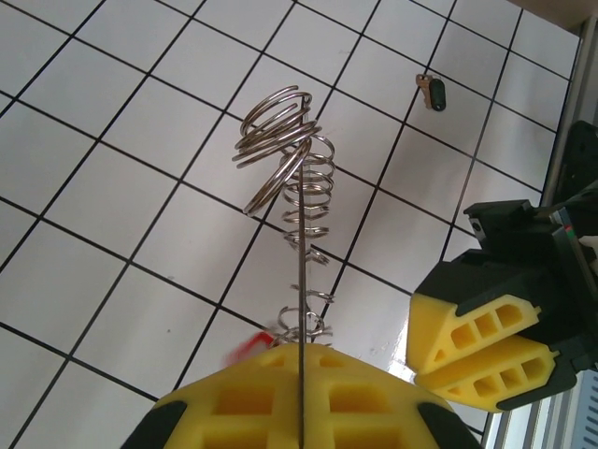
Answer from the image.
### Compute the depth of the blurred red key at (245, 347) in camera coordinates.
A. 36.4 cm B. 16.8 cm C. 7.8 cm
A

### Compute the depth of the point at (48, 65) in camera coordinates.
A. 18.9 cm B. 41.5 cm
B

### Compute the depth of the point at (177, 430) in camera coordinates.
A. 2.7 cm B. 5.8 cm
B

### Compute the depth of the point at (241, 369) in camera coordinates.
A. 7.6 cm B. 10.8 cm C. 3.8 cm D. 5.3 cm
A

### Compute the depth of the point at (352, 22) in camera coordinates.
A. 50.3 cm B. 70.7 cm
A

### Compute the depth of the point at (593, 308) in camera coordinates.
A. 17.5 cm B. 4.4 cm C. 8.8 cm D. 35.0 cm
A

